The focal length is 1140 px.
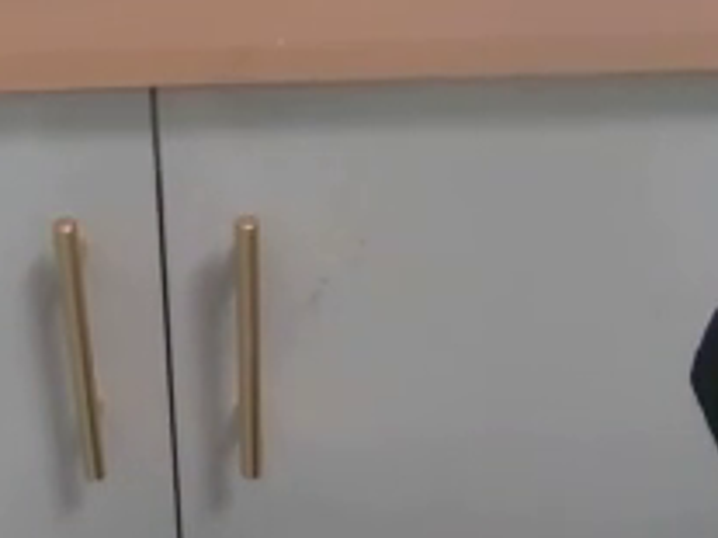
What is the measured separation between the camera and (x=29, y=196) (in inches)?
19.51

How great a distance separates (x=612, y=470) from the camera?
2.053 feet

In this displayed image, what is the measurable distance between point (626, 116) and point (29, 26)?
25.8 cm

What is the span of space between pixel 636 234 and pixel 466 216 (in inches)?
3.17

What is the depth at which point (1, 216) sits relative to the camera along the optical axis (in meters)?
0.499

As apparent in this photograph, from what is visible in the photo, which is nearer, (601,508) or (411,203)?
(411,203)

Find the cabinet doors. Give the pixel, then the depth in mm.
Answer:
(157, 536), 612 mm

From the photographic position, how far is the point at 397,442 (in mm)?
597

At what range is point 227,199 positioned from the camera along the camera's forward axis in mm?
510

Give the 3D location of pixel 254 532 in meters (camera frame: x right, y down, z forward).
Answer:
(-0.058, 0.146, 0.618)

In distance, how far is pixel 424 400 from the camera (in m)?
0.585

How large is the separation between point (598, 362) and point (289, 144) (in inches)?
7.84

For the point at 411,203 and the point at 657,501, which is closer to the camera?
the point at 411,203

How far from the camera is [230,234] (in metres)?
0.519

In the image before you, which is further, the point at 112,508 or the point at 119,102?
the point at 112,508

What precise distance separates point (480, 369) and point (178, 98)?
0.679ft

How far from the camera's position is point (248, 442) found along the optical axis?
1.800 feet

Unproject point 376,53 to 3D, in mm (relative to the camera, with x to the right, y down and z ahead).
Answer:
(5, -86, 477)
